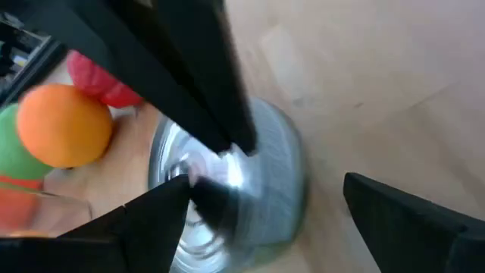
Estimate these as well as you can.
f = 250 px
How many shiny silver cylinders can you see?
One
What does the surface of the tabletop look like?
It is light brown with a faint wood-like pattern.
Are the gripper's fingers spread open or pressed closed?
The gripper is open, with its black fingers spread apart.
How far am I from the orange near (65, 124), measured at the fingertips?
18.4 cm.
The gripper must shift which way to line up with the can near (226, 198), left or right?
Left.
